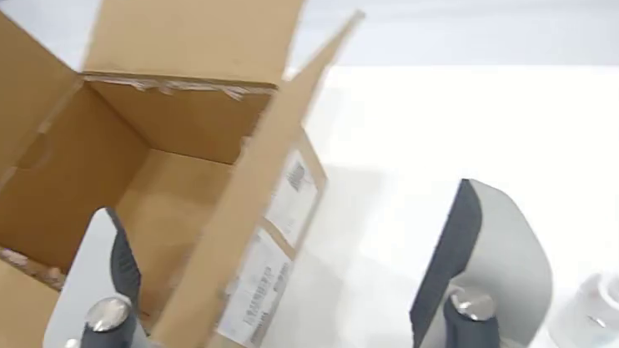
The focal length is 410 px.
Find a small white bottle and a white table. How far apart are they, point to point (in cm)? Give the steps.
Small white bottle: at (600, 315), depth ≈ 25.4 cm
White table: at (528, 133), depth ≈ 43.3 cm
Difference across the image ≈ 14.8 cm
Depth difference = 43.3 − 25.4 = 17.9 cm
Straight-line distance = √(difference across the image² + depth difference²) = √(14.8² + 17.9²) = 23.2 cm
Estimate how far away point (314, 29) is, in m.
1.716
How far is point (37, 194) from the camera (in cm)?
48.0
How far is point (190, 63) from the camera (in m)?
0.408
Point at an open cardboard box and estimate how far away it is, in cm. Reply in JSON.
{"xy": [179, 116], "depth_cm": 48.5}
